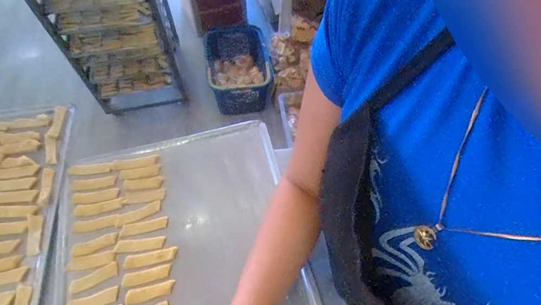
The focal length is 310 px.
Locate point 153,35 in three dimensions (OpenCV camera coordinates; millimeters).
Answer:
(-468, -468, 1233)

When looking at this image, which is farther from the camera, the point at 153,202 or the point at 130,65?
the point at 130,65

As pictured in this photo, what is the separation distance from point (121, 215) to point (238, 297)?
0.731 feet

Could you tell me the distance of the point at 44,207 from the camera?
44.3cm

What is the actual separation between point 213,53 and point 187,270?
4.493 ft

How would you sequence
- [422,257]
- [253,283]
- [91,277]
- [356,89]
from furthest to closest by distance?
1. [91,277]
2. [253,283]
3. [356,89]
4. [422,257]

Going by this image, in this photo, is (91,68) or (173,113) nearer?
(91,68)

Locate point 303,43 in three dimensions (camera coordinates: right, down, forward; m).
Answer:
(0.151, -0.502, 1.415)

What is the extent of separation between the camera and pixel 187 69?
1.498m

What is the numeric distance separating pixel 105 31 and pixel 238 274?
105.5 centimetres

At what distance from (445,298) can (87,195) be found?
47.0 centimetres

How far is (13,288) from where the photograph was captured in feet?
1.278

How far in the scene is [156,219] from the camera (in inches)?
17.67

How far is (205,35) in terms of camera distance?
1.509m

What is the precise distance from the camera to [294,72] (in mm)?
1422

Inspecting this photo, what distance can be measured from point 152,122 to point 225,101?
1.507 ft

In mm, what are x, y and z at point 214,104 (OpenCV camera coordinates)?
(-319, -273, 1751)

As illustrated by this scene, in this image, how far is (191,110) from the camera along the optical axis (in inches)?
65.64

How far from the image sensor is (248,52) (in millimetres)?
1680

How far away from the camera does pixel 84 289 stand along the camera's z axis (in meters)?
0.397

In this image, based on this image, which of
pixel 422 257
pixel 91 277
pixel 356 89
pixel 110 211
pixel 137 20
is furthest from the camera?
pixel 137 20

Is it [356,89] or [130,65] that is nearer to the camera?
[356,89]

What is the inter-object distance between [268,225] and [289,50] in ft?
3.889
